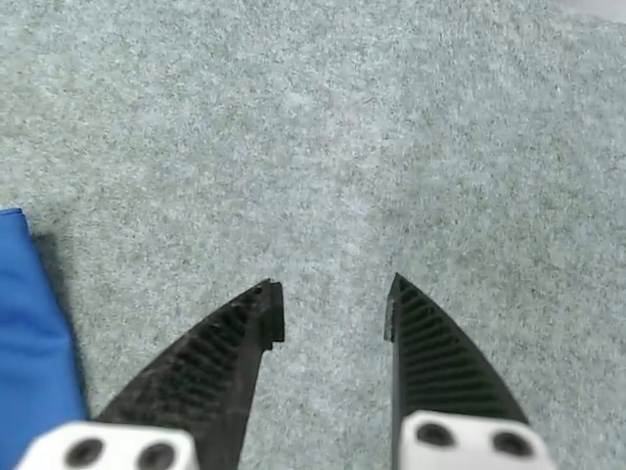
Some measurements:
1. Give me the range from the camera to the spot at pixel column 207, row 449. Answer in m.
About 0.079 m from the camera.
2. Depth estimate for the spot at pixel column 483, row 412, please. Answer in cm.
The spot at pixel column 483, row 412 sits about 8.4 cm away.
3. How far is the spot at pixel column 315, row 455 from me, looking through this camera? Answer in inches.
9.5 in, roughly.
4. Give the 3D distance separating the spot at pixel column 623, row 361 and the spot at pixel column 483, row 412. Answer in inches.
That's roughly 9.1 in.
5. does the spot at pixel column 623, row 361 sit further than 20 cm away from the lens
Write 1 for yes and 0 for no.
1
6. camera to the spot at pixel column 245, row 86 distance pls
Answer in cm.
Somewhere near 25.3 cm.
